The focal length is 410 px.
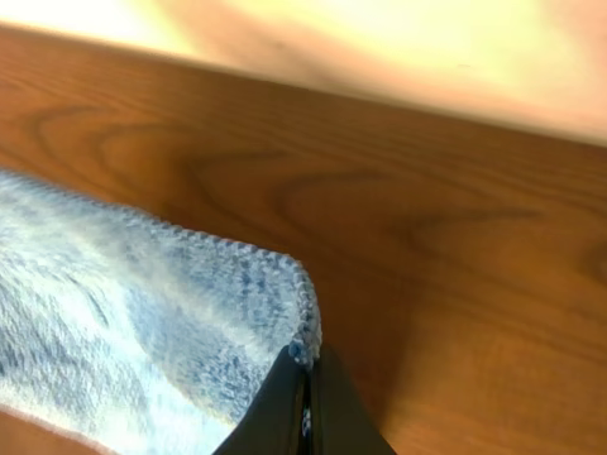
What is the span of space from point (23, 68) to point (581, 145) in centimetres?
55.9

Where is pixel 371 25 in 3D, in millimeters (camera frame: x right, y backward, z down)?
(52, -315, -156)

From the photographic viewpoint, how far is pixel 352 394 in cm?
6.9

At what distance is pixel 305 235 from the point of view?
1.108 feet

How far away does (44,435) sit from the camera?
0.336m

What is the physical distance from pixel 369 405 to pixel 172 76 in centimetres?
35.2

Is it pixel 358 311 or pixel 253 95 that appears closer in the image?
pixel 358 311

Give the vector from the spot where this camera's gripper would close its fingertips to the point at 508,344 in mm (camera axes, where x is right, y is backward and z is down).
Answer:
(144, -192, 48)

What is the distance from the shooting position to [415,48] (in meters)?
0.319

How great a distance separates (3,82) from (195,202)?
0.292 meters

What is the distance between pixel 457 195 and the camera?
1.056 feet

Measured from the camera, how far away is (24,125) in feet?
1.417

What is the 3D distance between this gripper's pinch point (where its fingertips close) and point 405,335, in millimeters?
225

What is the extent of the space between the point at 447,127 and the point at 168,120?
257 millimetres

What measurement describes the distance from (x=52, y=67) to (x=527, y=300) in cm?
51.6

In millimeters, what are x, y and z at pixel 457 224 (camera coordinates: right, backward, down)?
(119, -316, -2)

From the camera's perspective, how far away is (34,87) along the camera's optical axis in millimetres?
444

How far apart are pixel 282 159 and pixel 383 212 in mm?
100

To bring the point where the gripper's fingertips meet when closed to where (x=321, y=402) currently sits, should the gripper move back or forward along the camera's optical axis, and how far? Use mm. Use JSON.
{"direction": "back", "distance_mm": 29}

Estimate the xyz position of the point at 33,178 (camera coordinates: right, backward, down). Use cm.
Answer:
(-27.1, -41.0, -4.9)

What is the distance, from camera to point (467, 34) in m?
0.289

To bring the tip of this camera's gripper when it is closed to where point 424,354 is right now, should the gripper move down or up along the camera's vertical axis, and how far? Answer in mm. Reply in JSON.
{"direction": "down", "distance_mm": 57}

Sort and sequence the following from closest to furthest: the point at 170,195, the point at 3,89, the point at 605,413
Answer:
the point at 605,413 < the point at 170,195 < the point at 3,89

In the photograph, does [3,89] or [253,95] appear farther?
[3,89]

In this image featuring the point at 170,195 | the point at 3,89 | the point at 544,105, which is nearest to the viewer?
the point at 544,105

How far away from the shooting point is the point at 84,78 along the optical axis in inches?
17.04
